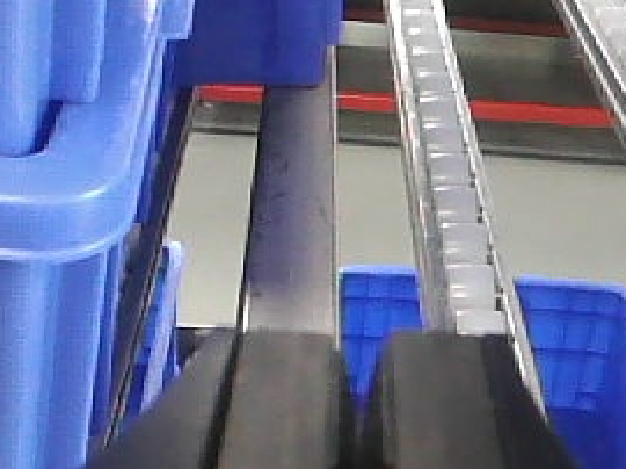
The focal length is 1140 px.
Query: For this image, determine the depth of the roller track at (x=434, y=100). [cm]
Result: approximately 67.2 centimetres
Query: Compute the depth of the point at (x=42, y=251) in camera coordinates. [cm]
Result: approximately 23.5 centimetres
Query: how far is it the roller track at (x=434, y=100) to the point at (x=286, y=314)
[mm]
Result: approximately 233 millimetres
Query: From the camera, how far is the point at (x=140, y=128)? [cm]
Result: approximately 26.5 centimetres
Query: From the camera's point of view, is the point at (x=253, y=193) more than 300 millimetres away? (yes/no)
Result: yes
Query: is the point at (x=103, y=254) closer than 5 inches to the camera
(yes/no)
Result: no
